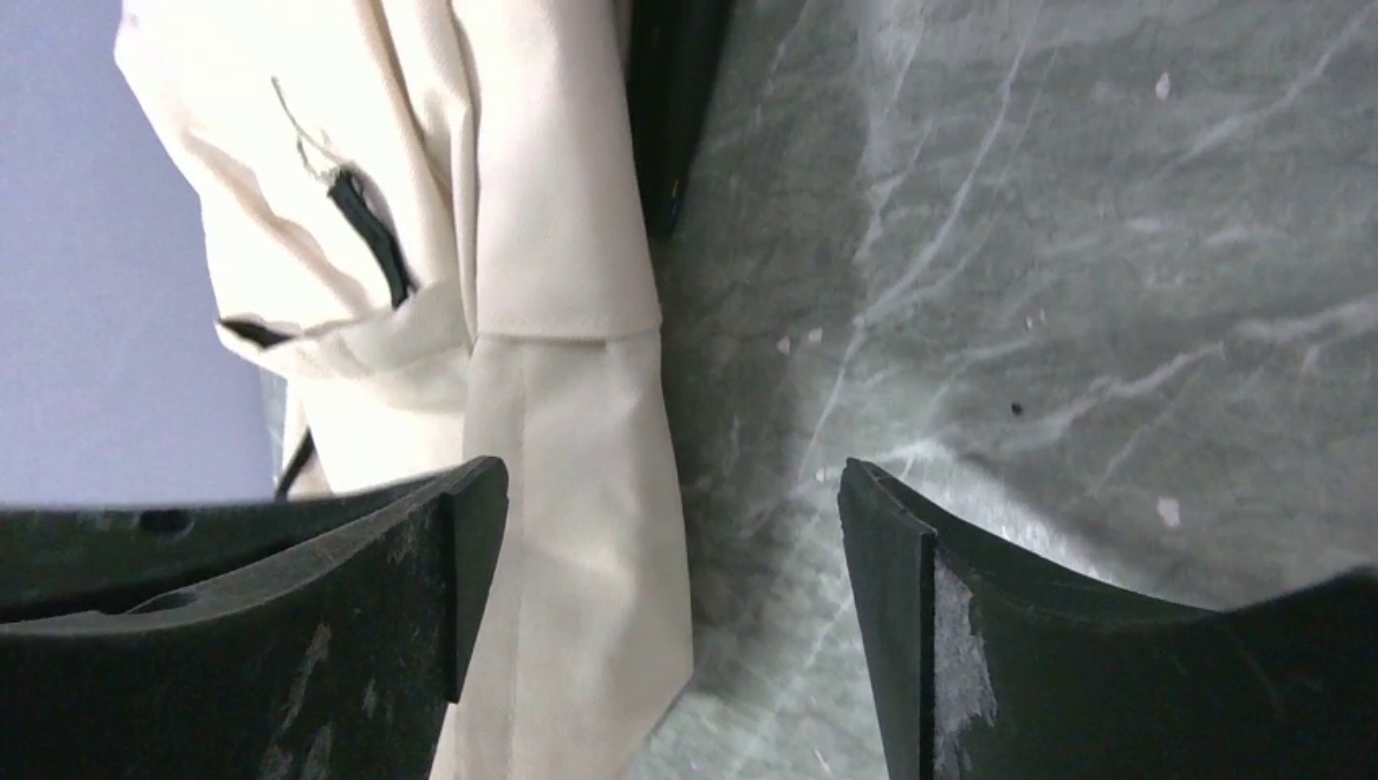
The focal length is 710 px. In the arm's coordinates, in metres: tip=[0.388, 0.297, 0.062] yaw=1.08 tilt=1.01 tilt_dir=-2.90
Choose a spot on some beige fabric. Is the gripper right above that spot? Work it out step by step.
Beige fabric: at (457, 96)
Spot straight below the gripper: (821, 434)
Gap right in the image ≈ -0.066 m
Gap up in the image ≈ 0.084 m
Image right, in the arm's axes = (cos(yaw), sin(yaw)) = (cos(1.08), sin(1.08)) = (0.471, 0.882)
Image up, in the arm's axes = (-sin(yaw), cos(yaw)) = (-0.882, 0.471)
Move = gap right × image right + gap up × image up = -0.066 × (0.471, 0.882) + 0.084 × (-0.882, 0.471) = (-0.105, -0.019) m
New position = tip + move = (0.388, 0.297) + (-0.105, -0.019) = (0.283, 0.278) m
Distance to move = √((-0.105)² + (-0.019)²) = 0.107 m
Lined up (within 0.02 m)? 0.107 ≥ 0.02, so no
